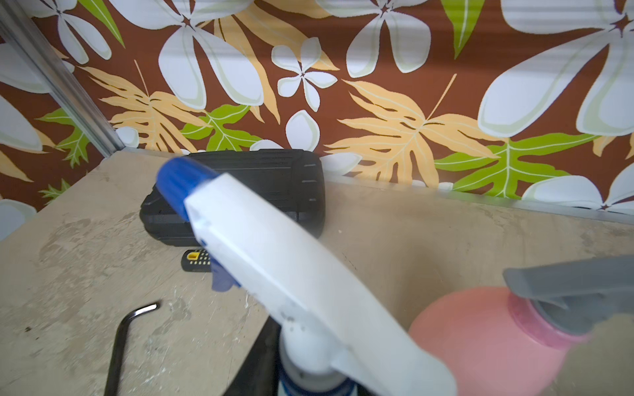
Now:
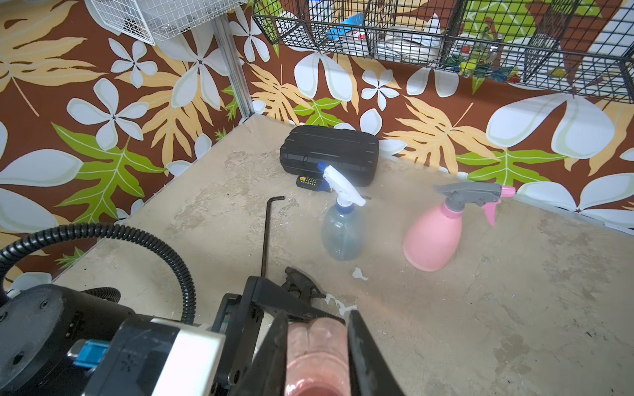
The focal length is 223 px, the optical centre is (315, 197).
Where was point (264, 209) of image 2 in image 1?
[111, 346]
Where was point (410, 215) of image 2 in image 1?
[400, 280]
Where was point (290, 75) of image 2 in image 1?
[156, 76]
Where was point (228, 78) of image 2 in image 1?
[50, 97]
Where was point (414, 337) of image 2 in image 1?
out of view
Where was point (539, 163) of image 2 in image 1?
[555, 152]
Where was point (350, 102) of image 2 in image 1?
[263, 106]
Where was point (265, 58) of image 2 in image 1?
[106, 53]
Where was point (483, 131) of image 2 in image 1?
[474, 117]
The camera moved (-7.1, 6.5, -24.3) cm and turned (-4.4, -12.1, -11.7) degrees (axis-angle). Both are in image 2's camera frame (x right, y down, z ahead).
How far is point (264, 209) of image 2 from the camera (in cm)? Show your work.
In image 1: (111, 346)
Lens distortion: small, but non-square pixels can throw off triangulation
Depth ≈ 54.9 cm
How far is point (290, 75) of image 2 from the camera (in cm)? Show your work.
In image 1: (156, 76)
Lens distortion: small, but non-square pixels can throw off triangulation
Depth ≈ 66.2 cm
